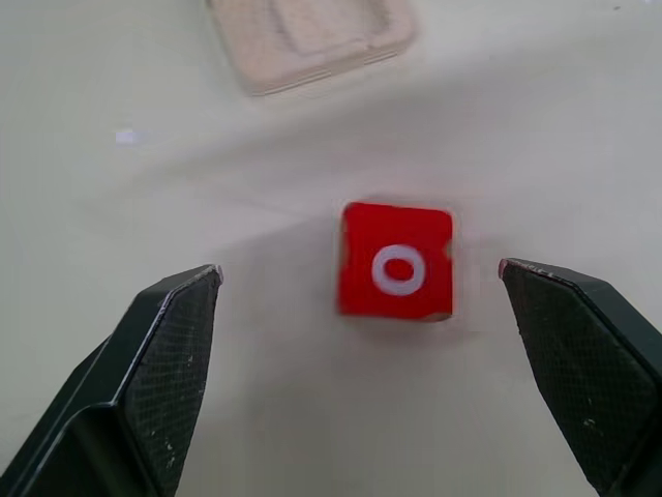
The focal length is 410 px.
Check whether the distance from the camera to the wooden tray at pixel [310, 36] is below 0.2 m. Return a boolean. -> True
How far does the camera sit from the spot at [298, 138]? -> Around 11.9 cm
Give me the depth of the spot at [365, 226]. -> Around 10.4 cm
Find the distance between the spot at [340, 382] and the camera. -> Around 10.0 cm
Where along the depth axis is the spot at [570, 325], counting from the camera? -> Around 7.3 cm
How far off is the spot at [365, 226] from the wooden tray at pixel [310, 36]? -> Around 6.4 cm
